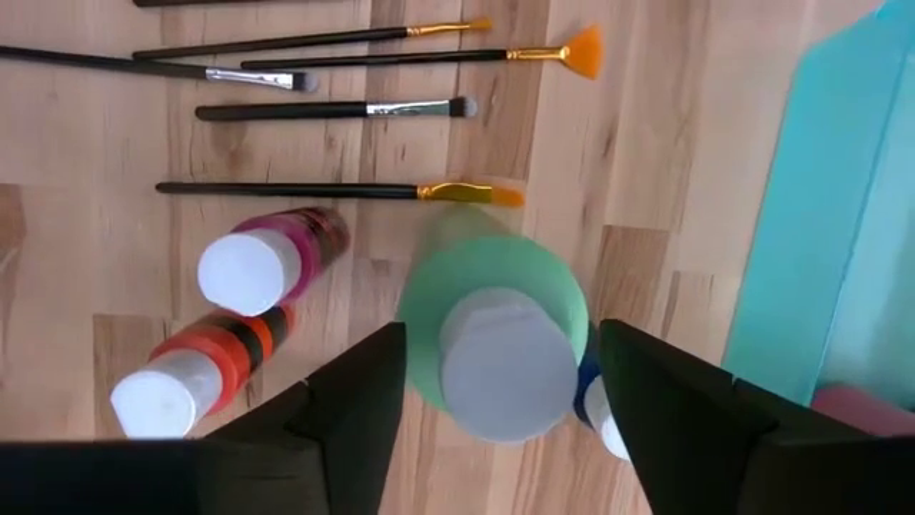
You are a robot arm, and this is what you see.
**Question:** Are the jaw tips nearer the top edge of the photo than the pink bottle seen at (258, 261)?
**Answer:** no

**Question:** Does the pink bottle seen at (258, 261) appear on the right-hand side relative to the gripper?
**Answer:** no

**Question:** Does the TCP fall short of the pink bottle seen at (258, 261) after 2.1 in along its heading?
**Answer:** no

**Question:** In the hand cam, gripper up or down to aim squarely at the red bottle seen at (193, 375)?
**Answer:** down

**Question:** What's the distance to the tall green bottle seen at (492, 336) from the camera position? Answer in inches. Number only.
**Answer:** 3.5

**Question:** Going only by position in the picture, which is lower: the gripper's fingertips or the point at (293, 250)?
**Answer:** the gripper's fingertips

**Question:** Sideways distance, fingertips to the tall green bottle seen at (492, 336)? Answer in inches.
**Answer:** left: 0.2

